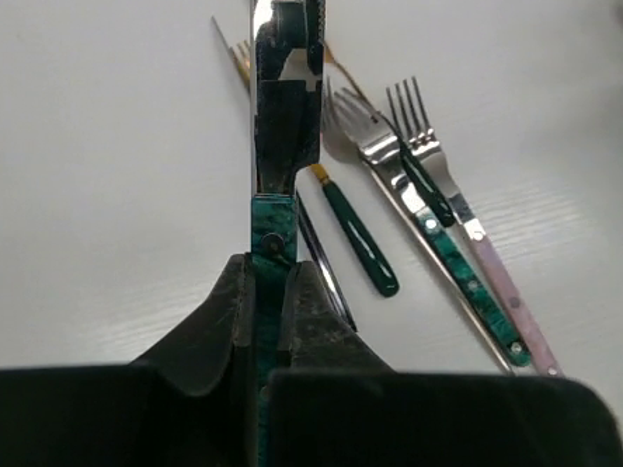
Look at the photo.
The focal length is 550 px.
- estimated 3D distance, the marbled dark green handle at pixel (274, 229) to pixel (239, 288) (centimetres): 2.2
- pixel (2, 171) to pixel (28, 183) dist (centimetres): 1.9
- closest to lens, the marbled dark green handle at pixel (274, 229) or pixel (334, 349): pixel (334, 349)
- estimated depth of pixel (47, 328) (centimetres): 33.0
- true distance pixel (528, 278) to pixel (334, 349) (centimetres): 30.2
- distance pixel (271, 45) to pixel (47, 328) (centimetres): 27.6
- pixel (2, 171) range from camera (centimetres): 34.5
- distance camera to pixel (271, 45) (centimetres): 12.1
